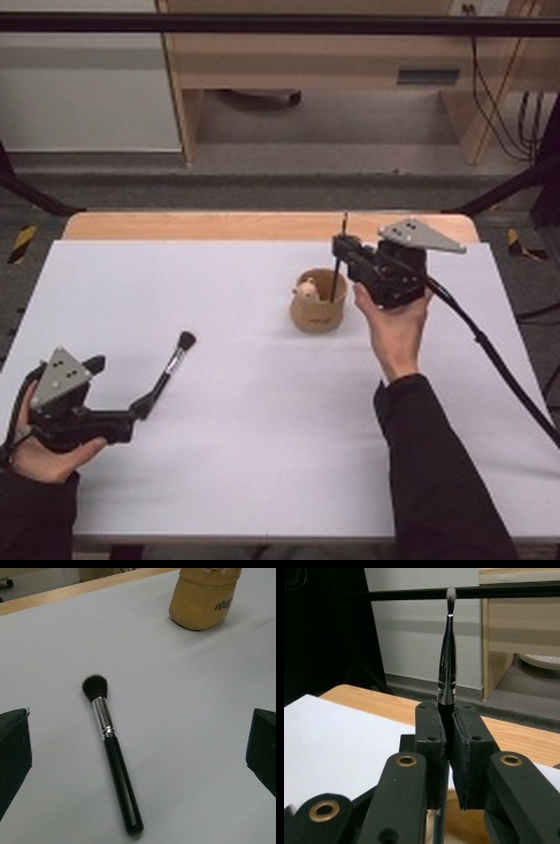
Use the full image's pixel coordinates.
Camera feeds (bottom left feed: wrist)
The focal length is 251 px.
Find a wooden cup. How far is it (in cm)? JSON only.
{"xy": [203, 602], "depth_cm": 31.0}
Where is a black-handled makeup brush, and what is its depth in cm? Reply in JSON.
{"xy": [115, 760], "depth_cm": 19.0}
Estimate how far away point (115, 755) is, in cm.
19.2
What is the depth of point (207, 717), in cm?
23.1
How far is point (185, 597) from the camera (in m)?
0.319
